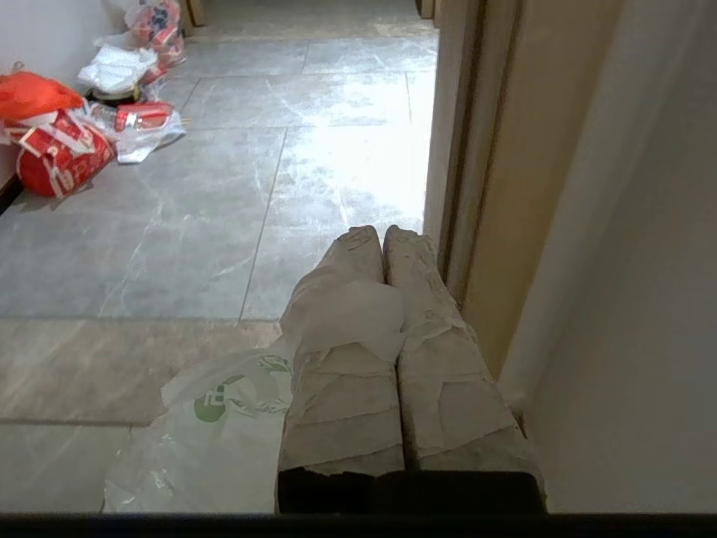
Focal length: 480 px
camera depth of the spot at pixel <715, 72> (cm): 36.3
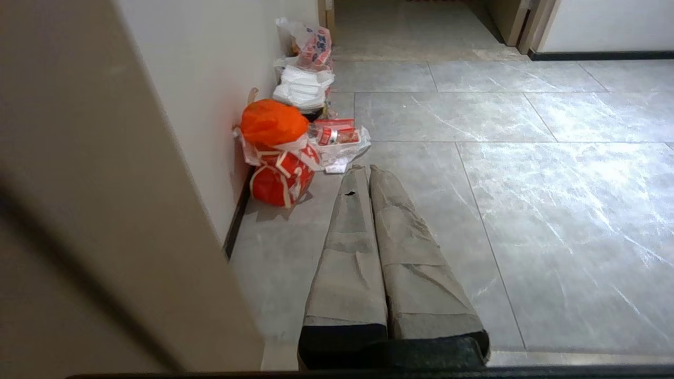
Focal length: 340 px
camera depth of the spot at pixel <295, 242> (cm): 102.5
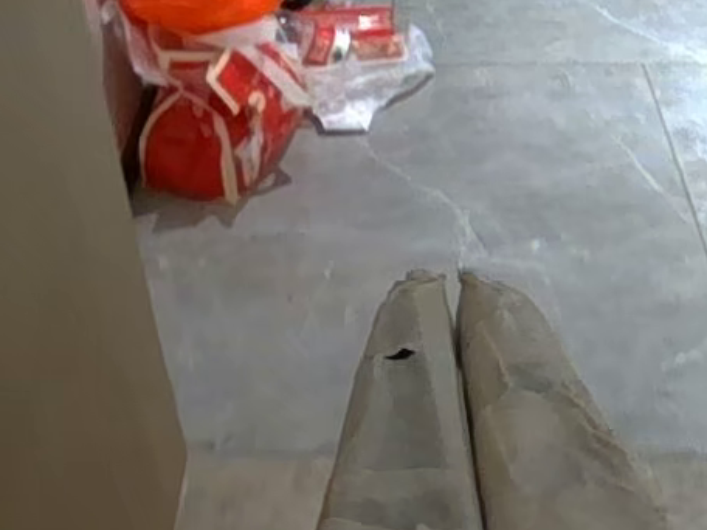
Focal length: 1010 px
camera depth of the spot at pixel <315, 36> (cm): 155.0
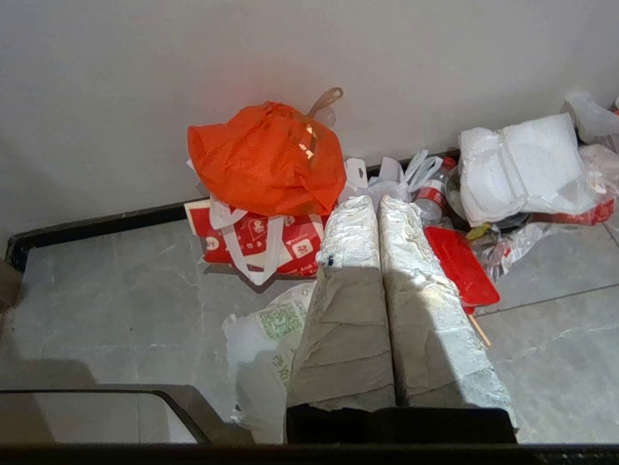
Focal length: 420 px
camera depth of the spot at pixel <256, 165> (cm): 60.9
